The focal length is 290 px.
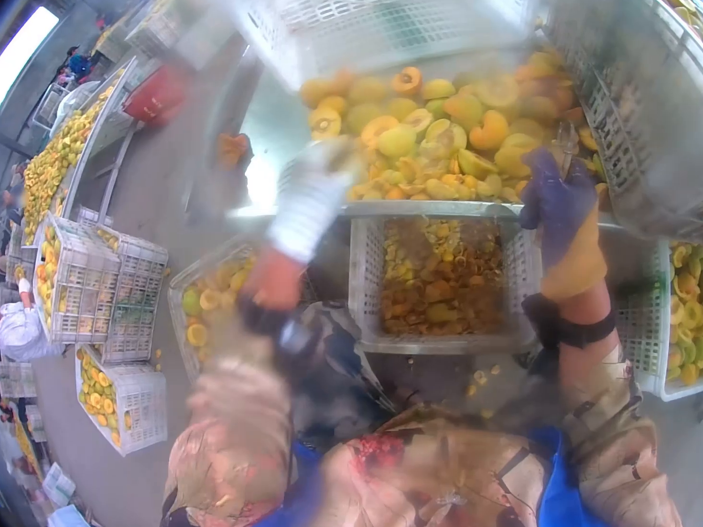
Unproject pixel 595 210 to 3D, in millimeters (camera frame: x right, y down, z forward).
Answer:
(234, -54, 208)

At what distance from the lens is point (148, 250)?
3.249 feet

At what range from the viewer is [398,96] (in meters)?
0.442

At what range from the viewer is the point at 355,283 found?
1.814ft

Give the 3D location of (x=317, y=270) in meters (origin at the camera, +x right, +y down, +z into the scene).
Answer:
(-0.099, 0.020, 0.851)

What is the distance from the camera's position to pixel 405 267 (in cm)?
76.1

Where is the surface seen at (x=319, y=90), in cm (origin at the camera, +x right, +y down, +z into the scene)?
(-6.8, -32.7, 48.5)

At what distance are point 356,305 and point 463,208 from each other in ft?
0.909

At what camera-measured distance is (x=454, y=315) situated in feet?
2.357

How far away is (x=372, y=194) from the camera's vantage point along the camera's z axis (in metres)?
0.400

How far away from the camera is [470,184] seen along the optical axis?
351mm

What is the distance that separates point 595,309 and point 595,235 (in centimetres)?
7.4

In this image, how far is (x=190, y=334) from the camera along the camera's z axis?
0.679m

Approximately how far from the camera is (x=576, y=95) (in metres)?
0.330

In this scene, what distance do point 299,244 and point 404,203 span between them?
0.159 metres
